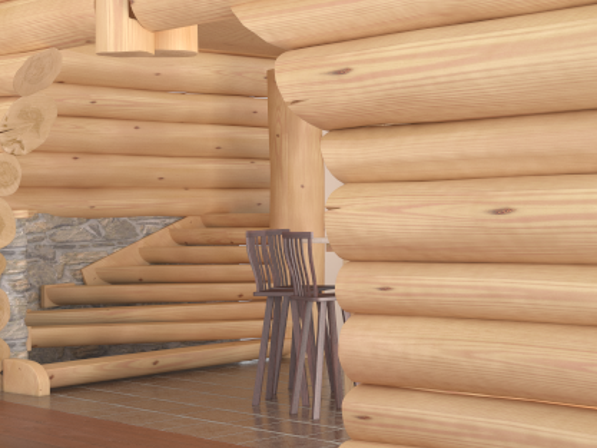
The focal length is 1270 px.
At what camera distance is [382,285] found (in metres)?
7.07

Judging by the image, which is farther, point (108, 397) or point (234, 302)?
point (234, 302)

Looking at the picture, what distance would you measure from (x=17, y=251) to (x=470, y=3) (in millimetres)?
5691

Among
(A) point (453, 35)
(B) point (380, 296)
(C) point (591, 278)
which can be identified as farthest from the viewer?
(B) point (380, 296)

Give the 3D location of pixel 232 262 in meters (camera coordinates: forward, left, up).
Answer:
(13.13, 0.66, -0.39)

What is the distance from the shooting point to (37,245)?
12.5 metres

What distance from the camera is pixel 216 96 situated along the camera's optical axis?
13.9m

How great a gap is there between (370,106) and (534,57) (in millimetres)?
1238

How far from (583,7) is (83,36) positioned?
15.0 feet

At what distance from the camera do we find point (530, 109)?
251 inches

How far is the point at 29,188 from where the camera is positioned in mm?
12554

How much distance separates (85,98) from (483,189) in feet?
23.0

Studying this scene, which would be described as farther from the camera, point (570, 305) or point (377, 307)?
point (377, 307)

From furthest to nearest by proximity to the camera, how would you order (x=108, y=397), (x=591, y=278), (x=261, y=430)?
1. (x=108, y=397)
2. (x=261, y=430)
3. (x=591, y=278)

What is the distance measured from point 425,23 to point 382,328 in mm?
1712

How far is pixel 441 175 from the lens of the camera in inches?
272

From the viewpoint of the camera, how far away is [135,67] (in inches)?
515

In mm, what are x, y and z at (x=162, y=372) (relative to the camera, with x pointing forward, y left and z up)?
(11875, 1233, -1361)

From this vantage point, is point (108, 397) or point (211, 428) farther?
point (108, 397)

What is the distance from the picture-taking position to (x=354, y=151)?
7344 millimetres

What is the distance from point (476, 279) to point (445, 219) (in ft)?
1.17

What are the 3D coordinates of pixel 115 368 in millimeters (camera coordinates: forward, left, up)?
(11183, 1561, -1239)

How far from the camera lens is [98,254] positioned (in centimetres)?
1302
